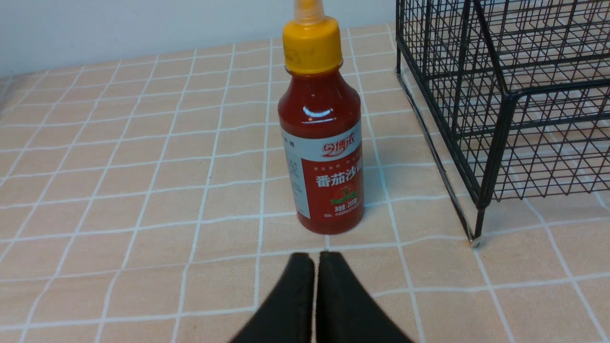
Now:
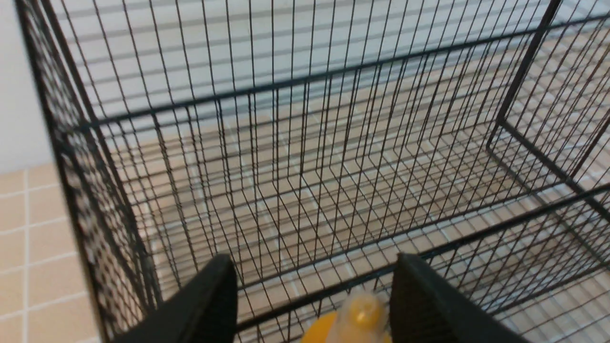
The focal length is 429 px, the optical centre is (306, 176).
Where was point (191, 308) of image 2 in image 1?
on the gripper
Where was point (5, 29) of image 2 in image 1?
out of view
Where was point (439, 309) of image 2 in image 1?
on the gripper
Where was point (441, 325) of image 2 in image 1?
on the gripper
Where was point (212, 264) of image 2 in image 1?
on the gripper
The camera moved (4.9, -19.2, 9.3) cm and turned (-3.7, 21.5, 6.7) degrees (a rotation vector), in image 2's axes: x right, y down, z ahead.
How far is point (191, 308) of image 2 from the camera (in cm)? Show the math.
Same point in image 1: it moves with the camera, so can't triangulate
Depth ≈ 8.5 cm
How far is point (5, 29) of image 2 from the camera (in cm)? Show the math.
Same point in image 1: out of view, so can't triangulate
Depth ≈ 32.3 cm
